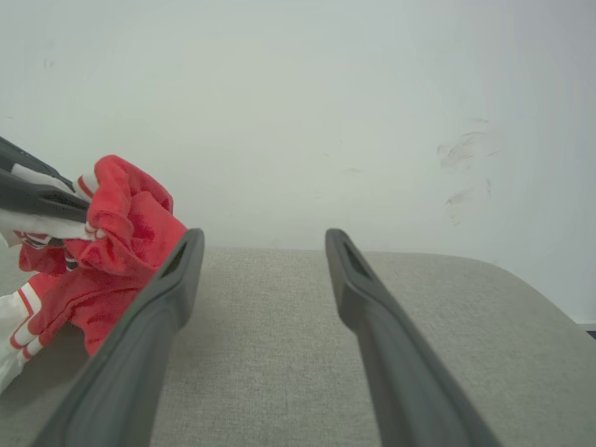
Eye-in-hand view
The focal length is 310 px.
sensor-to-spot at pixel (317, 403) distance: 218 mm
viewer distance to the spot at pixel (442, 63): 509 mm
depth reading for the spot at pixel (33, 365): 211 mm
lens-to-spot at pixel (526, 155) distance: 584 mm
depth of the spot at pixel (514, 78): 526 mm
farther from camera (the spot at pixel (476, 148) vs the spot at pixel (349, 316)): the spot at pixel (476, 148)
